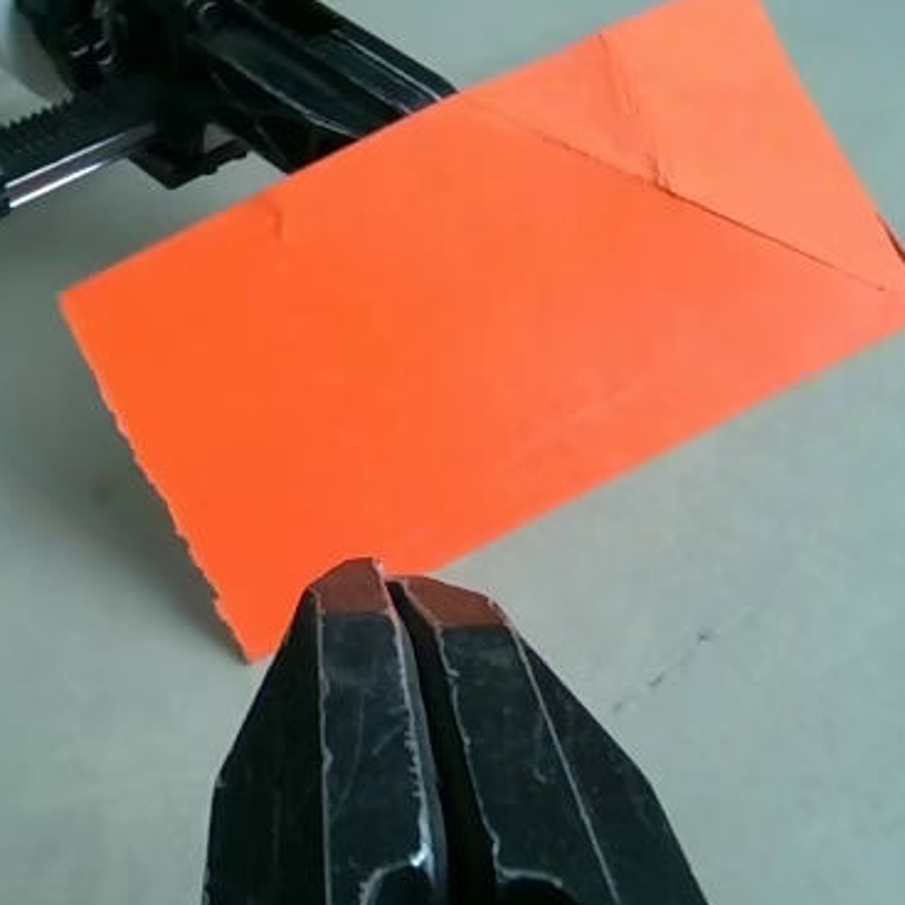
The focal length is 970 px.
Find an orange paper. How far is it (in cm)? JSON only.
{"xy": [575, 265], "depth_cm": 16.4}
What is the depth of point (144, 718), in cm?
17.3
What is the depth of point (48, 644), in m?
0.186
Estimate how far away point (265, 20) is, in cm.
17.5
